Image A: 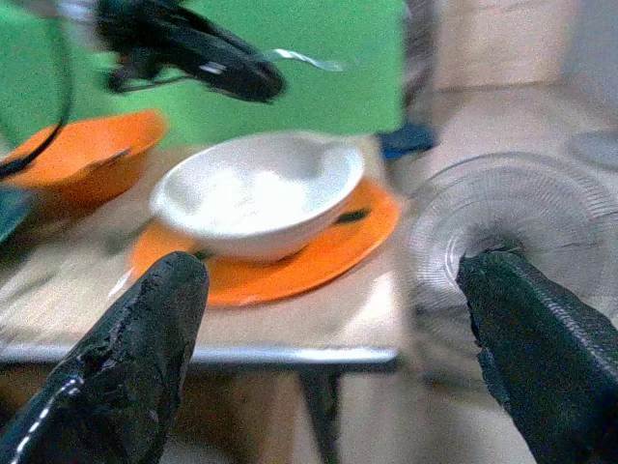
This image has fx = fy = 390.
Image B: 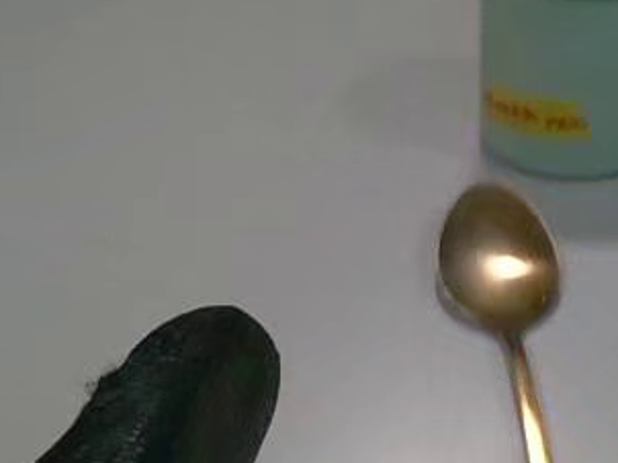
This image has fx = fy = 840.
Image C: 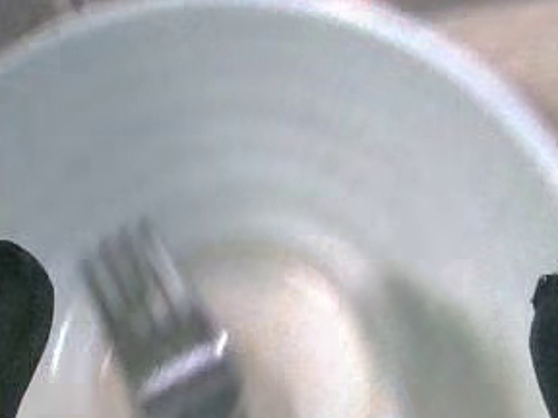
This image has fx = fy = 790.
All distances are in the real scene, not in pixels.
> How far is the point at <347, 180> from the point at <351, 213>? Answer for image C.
~0.8 centimeters.
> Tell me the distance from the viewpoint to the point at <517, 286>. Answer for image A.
~7.7 centimeters.
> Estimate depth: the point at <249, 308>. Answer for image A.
~28.2 centimeters.
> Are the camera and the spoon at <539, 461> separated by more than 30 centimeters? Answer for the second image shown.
Nope.
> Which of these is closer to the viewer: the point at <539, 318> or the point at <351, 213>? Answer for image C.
The point at <539, 318>.
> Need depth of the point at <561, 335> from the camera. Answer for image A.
~6.4 centimeters.
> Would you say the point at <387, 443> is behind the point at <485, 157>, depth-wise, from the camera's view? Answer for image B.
Nope.
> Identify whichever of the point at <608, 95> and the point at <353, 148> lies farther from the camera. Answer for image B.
The point at <353, 148>.
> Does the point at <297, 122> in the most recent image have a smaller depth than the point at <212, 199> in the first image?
Yep.
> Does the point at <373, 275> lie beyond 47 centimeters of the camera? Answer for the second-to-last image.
Nope.
